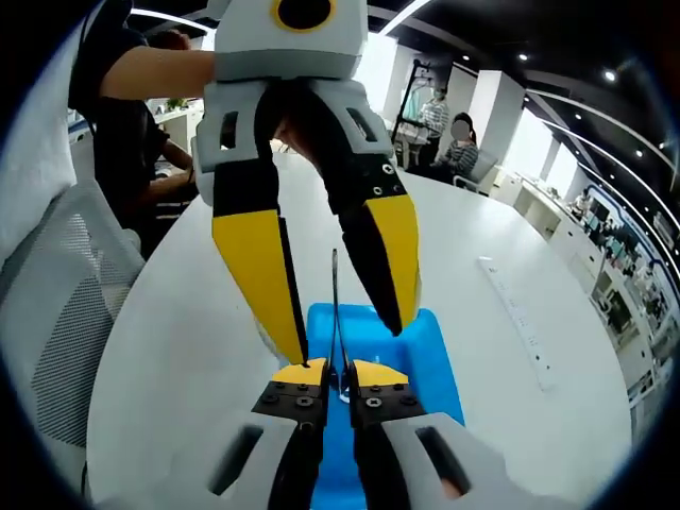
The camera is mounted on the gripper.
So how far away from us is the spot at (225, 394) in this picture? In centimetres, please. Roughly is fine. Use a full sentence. In camera coordinates, the spot at (225, 394) has a depth of 15 centimetres.
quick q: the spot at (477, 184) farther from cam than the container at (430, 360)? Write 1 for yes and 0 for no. 1
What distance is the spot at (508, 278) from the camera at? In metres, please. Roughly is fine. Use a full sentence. Along the camera's viewing axis, the spot at (508, 278) is 0.37 metres out.
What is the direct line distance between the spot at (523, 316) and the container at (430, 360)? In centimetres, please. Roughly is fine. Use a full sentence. A string stretched from the spot at (523, 316) to the container at (430, 360) would measure 27 centimetres.
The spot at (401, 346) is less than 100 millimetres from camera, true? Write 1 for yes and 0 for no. 0
